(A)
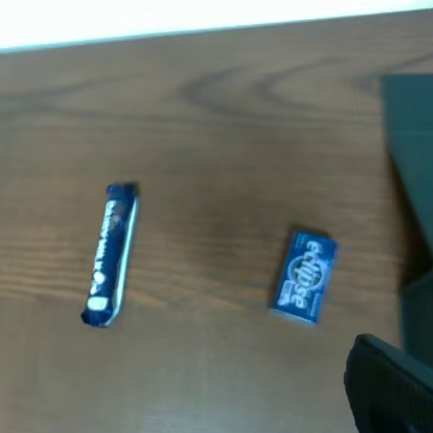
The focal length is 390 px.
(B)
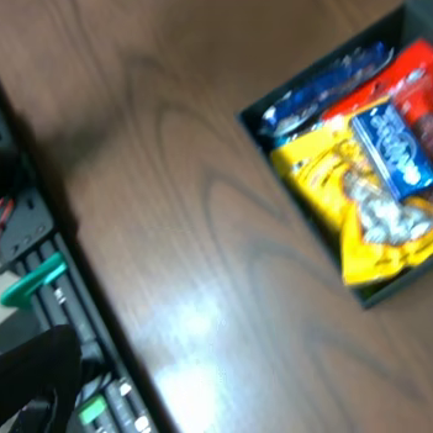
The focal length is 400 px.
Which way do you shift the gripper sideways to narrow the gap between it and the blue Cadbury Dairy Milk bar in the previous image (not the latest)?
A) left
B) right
A
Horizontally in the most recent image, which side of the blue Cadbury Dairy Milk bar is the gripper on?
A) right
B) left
B
